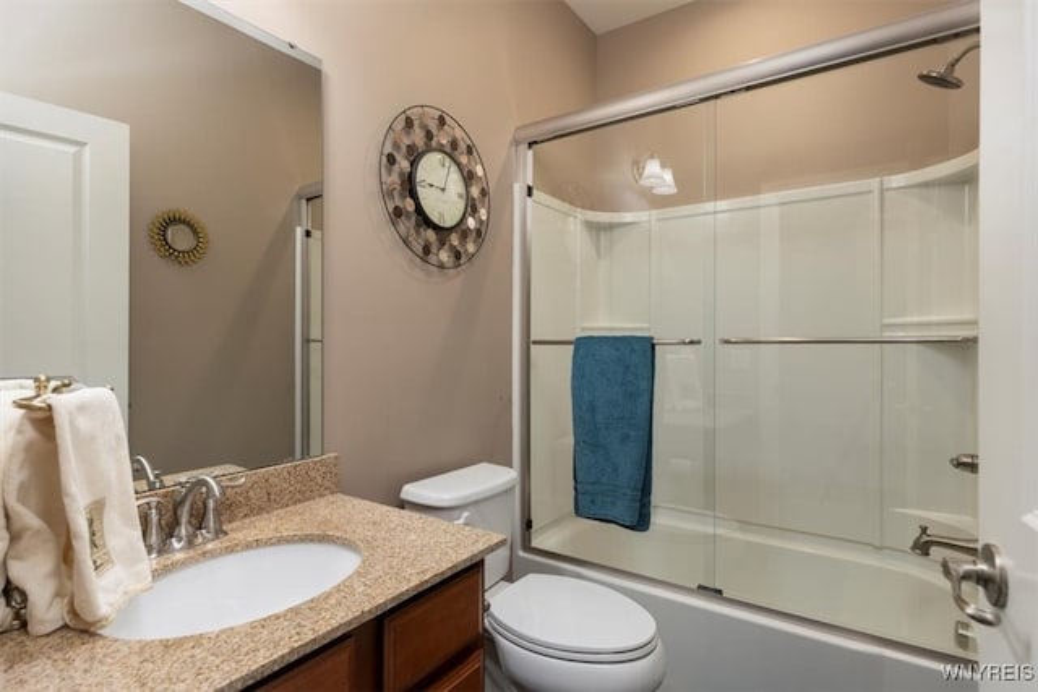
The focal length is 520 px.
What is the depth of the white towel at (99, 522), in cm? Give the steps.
Edge pixels: (86, 387), (106, 624)
True size ≈ 34.8 cm
Apparent size = √((106 - 86)² + (624 - 387)²) = 238 px
Distance from the camera = focal length · true size / apparent size = 520 · 34.8 / 238 = 76.0 cm
